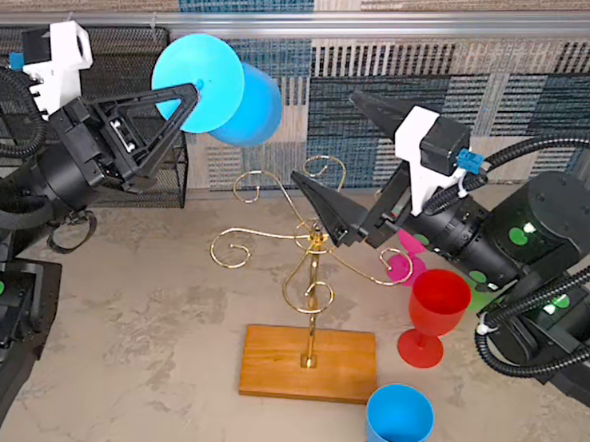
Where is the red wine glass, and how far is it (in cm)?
(437, 308), 85.4 cm
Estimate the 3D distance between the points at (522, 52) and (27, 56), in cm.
86.0
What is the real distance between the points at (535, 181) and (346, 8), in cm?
61.7
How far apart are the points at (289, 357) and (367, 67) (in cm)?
51.8
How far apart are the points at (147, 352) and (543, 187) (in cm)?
71.5
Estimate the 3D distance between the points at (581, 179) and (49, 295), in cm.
111.0
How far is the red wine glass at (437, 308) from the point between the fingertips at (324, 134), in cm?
40.7
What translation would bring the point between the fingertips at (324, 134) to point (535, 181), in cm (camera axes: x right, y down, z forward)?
14.8, 5.3, -9.3
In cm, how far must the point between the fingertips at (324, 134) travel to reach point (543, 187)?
18.9
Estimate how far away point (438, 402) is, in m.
0.939
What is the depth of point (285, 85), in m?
1.080
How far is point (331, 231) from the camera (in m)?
0.544
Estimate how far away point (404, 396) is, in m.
0.769
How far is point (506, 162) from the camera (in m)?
0.443
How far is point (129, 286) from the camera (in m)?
1.100
